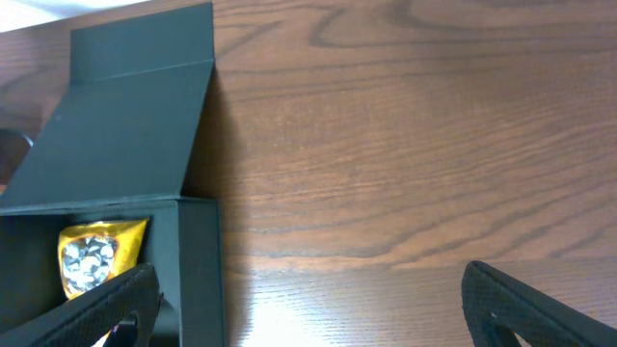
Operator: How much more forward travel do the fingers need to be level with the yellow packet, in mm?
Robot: Approximately 195 millimetres.
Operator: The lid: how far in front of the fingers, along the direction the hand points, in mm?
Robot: Close to 221 millimetres.
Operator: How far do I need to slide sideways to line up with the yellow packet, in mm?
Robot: It's 221 millimetres to the left.
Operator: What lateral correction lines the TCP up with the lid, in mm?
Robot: It's 202 millimetres to the left.
